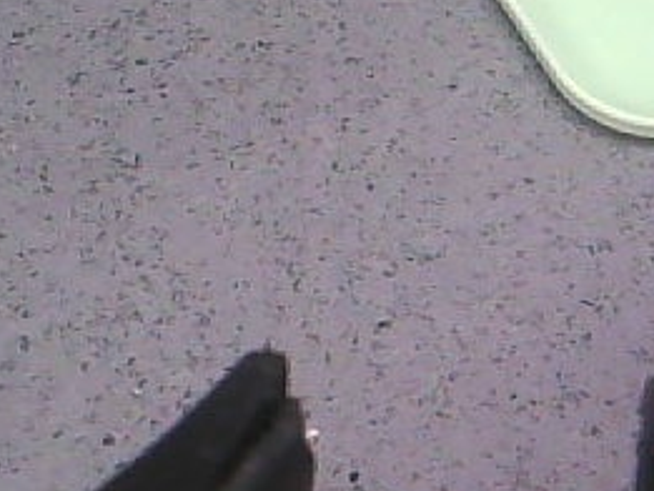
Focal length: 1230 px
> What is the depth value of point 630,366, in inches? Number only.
12.3
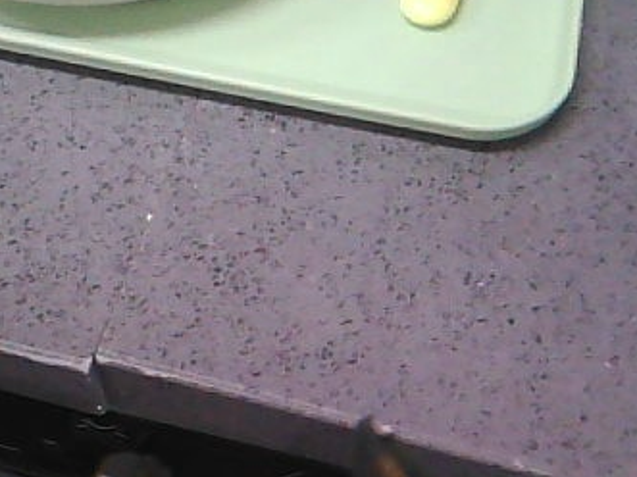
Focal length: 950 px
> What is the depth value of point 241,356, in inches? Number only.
11.9
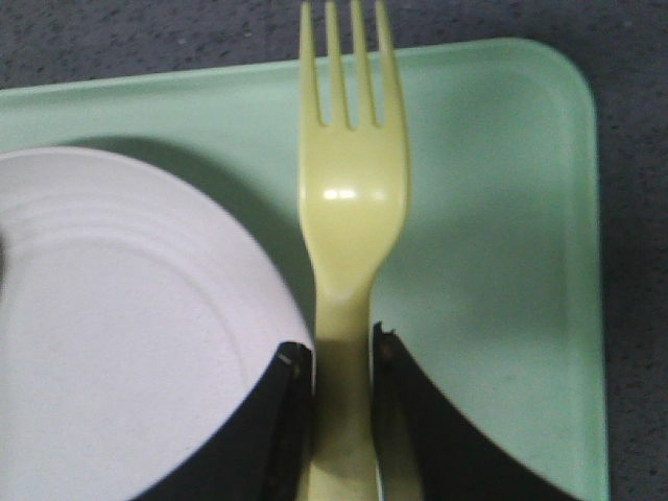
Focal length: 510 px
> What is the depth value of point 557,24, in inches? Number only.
8.1
